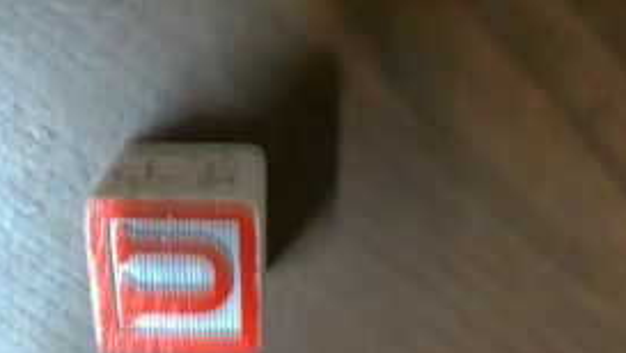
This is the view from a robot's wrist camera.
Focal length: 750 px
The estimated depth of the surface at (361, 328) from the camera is 16.5 centimetres.
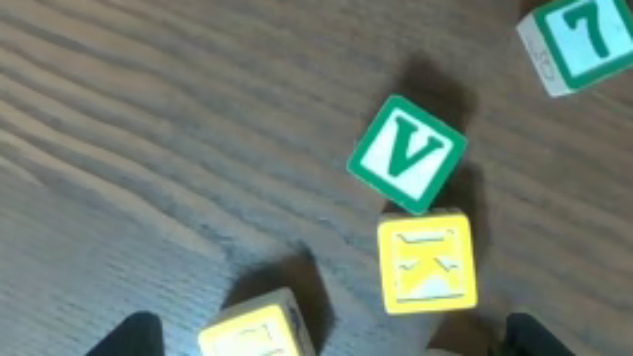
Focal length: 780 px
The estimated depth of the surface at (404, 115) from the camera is 25.7 centimetres.
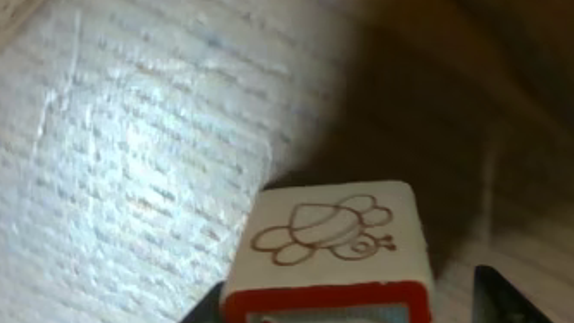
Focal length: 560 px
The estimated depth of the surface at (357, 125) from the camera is 10.0 centimetres.
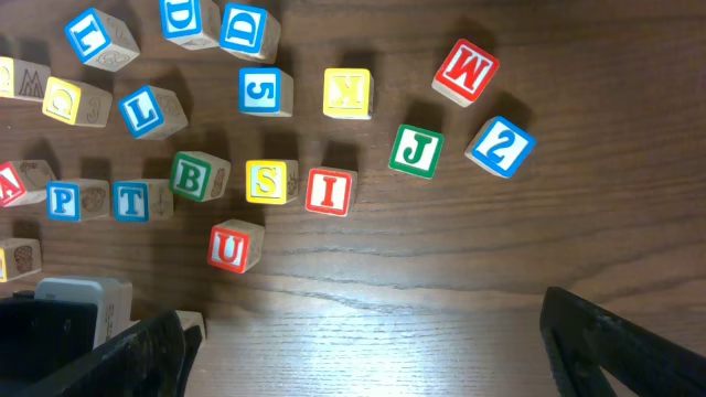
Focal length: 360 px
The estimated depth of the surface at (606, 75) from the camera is 23.7 centimetres.
